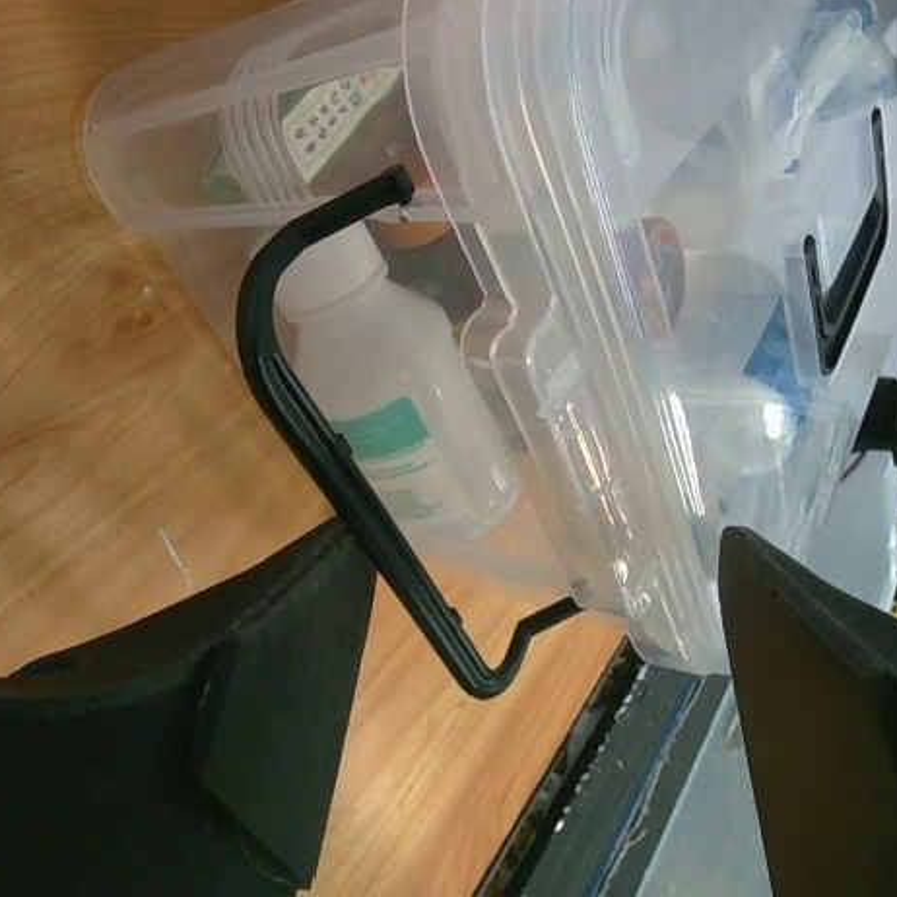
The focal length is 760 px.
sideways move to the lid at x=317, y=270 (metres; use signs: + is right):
-0.053
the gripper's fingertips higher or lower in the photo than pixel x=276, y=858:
higher
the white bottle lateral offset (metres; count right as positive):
-0.032
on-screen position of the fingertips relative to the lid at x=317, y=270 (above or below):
below
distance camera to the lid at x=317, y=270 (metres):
0.171
